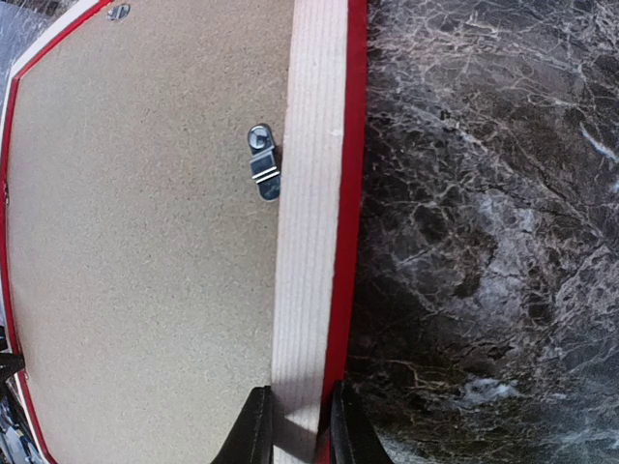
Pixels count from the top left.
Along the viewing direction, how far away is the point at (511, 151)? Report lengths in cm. 7.5
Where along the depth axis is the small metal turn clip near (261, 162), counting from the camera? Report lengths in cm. 9.7
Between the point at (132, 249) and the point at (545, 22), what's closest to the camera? point at (545, 22)
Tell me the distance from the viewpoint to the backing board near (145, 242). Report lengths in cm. 12.6
